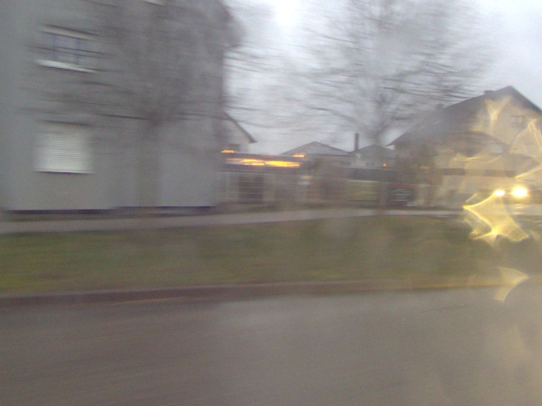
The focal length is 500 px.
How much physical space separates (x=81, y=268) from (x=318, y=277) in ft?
12.0

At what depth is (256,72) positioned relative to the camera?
30.4ft

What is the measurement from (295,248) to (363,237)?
8.53 feet

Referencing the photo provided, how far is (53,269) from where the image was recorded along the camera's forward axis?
7177 millimetres

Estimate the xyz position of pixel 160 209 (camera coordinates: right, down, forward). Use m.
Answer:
(-3.87, 0.21, 17.08)

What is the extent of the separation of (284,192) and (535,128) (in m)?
44.7

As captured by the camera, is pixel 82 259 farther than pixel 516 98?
No

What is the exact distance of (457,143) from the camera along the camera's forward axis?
502 inches

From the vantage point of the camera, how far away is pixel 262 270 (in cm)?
791

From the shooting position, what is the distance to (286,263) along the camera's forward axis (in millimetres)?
8583

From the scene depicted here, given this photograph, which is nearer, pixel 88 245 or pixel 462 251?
pixel 88 245

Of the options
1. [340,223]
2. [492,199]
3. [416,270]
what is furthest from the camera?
[492,199]

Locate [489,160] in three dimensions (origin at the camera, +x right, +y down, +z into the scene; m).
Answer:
(22.40, -4.27, 54.13)

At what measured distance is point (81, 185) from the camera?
575 inches

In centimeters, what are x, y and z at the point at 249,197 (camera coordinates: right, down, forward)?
(-84, -20, 1857)

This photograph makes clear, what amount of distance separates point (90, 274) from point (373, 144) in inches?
369

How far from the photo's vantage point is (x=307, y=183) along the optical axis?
19935 millimetres

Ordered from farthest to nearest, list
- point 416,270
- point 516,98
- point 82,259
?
point 516,98 > point 416,270 > point 82,259

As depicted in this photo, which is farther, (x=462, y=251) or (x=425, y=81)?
(x=425, y=81)

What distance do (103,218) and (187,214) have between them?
2.79 m

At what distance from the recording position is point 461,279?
8269 millimetres

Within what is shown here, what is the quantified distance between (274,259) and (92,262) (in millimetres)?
3046

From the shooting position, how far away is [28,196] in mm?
13651
